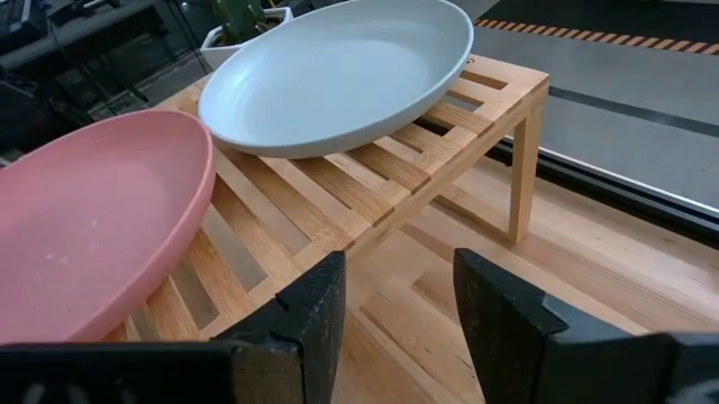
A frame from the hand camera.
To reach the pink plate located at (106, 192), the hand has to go left.
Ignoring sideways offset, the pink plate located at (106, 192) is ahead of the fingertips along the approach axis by 12.2 cm.
